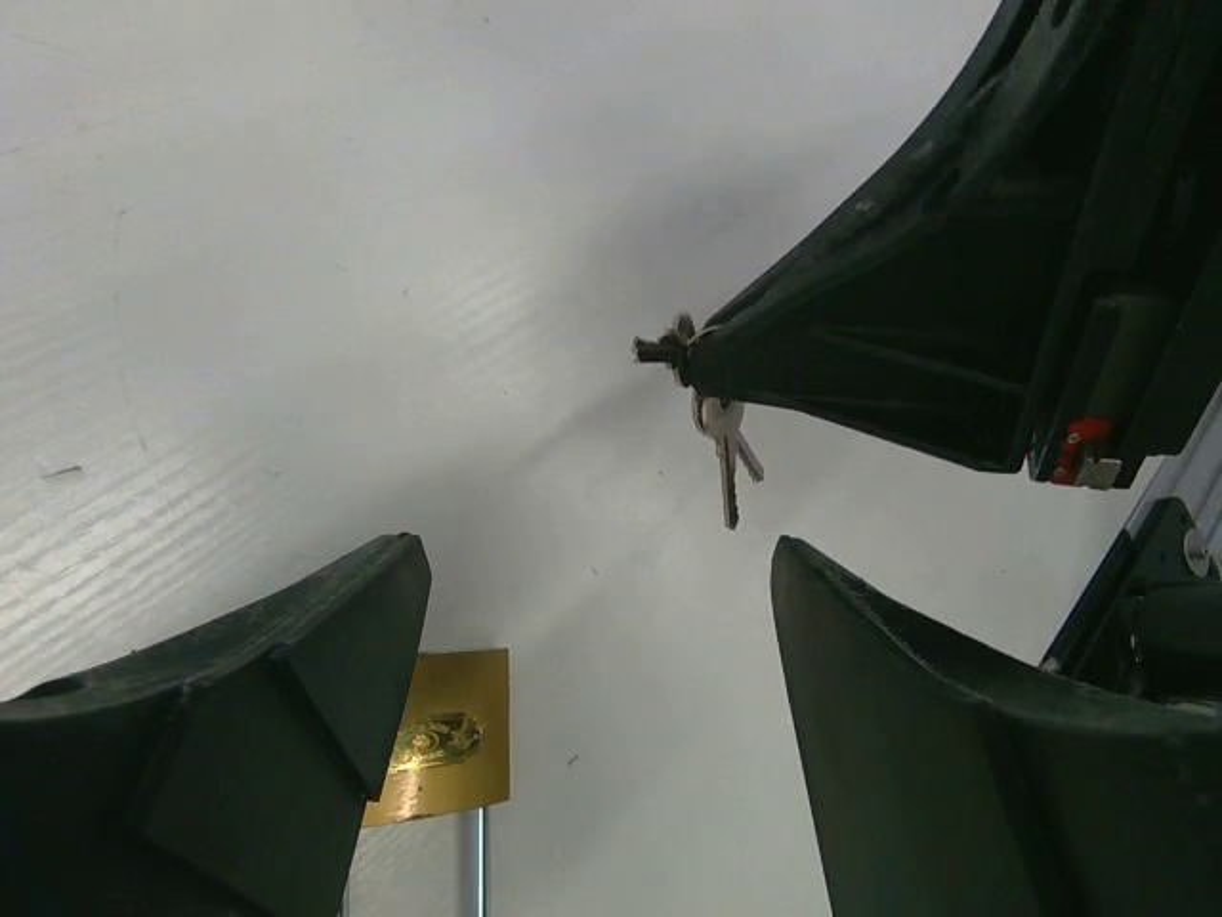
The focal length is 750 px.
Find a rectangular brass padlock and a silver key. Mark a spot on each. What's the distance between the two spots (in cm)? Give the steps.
Rectangular brass padlock: pixel (451, 746), depth ≈ 21.4 cm
Silver key: pixel (718, 419), depth ≈ 20.4 cm
Offset in the image plane ≈ 12.0 cm
Depth offset = 21.4 − 20.4 = 1.0 cm
Distance = √(offset in the image plane² + depth offset²) = √(12.0² + 1.0²) = 12.0 cm
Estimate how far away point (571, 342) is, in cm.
27.3
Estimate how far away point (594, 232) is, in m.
0.286
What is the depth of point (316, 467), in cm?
22.3
